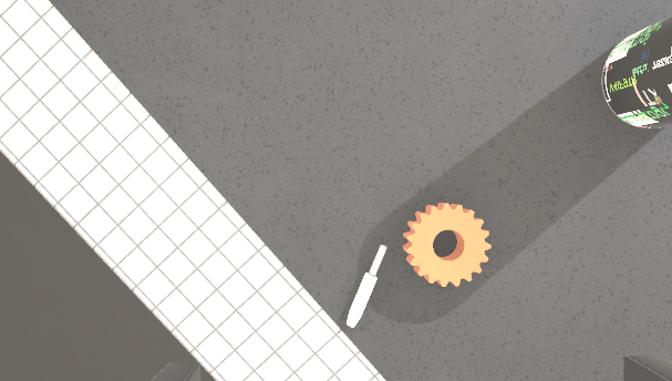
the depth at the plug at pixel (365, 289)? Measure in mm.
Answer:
roughly 259 mm
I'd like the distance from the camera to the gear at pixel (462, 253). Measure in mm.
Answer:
roughly 252 mm
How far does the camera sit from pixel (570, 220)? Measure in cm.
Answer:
roughly 26.7 cm
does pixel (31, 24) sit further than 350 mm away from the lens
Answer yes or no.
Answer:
no
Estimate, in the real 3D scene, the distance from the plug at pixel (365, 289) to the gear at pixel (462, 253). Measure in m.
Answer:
roughly 0.055 m
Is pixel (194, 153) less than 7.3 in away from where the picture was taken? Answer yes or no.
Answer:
no
